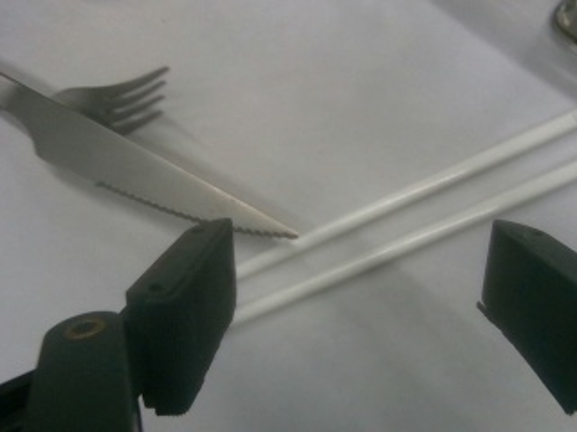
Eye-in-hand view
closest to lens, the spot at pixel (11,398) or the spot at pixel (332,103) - the spot at pixel (11,398)
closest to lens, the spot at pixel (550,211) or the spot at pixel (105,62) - the spot at pixel (550,211)
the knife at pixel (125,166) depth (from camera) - 0.146 m
